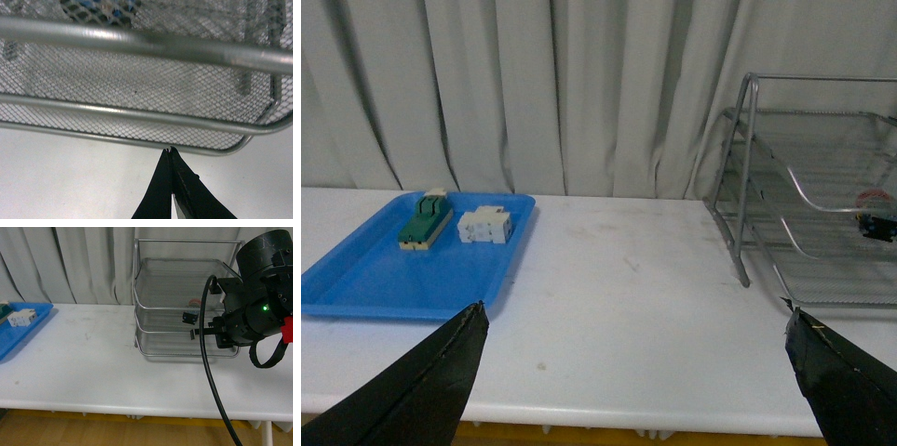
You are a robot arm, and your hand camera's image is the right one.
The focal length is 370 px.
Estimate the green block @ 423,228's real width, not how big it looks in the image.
Approximately 5 centimeters.
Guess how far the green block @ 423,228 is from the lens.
59 centimeters from the camera.
